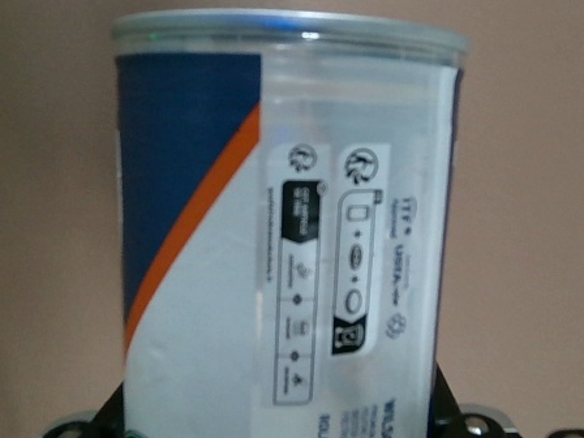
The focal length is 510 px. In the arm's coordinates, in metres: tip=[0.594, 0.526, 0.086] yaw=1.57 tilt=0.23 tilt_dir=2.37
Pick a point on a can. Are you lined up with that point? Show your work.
Can: at (287, 137)
Going straight down, the gripper lands at: (287, 369)
Offset right in the picture ≈ -0.007 m
Offset up in the picture ≈ 0.065 m
Picture right, in the arm's axes = (cos(yaw), sin(yaw)) = (cos(1.57), sin(1.57)) = (0.001, 1.000)
Picture up, in the arm's axes = (-sin(yaw), cos(yaw)) = (-1.000, 0.001)
Move = offset right · picture right + offset up · picture up = -0.007 · (0.001, 1.000) + 0.065 · (-1.000, 0.001) = (-0.065, -0.007) m
New position = tip + move = (0.594, 0.526) + (-0.065, -0.007) = (0.529, 0.519) m
Length of the move = √((-0.065)² + (-0.007)²) = 0.065 m
Lined up (within 0.02 m)? 0.065 ≥ 0.02, so no
